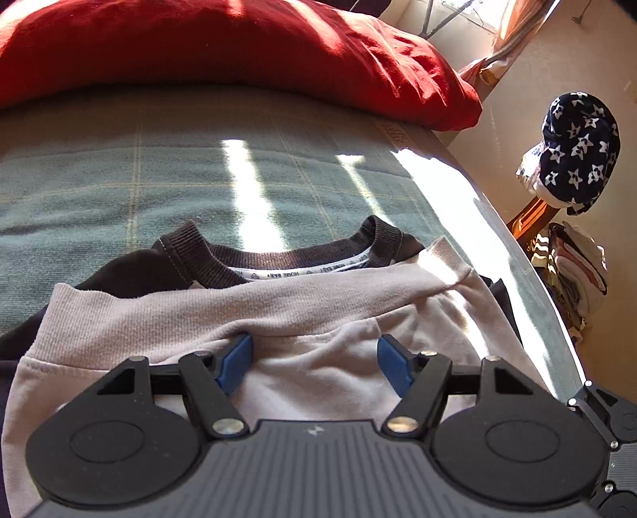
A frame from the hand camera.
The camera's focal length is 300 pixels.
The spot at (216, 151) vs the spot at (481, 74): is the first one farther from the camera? no
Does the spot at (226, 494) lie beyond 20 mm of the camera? yes
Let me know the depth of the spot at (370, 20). 510 mm
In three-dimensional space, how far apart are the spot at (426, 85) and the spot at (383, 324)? 538 mm
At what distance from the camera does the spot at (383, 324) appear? 185 mm
